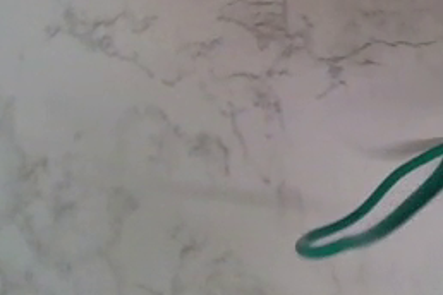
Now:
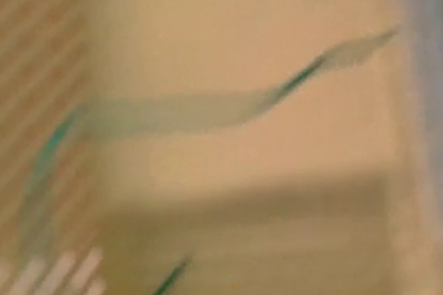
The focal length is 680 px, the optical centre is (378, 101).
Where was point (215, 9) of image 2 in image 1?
out of view
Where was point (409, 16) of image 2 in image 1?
out of view
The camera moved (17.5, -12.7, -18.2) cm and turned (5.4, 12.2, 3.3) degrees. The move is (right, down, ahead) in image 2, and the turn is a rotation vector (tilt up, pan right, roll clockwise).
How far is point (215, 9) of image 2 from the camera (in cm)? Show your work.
Match in image 1: out of view, so can't triangulate
Depth by eye ≈ 32.8 cm
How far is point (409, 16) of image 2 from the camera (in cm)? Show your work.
Match in image 1: out of view, so can't triangulate
Depth by eye ≈ 27.9 cm
